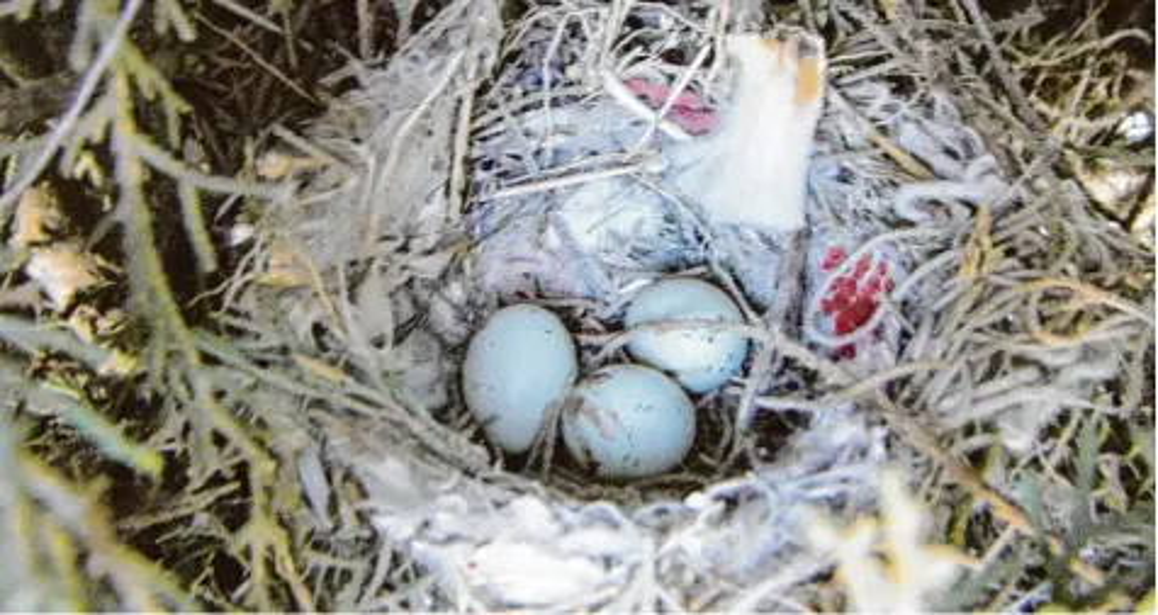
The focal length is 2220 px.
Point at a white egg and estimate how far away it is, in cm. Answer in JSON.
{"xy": [516, 373], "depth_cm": 27.8}
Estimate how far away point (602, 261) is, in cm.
30.2
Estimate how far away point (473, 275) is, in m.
0.297
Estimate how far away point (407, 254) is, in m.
0.287
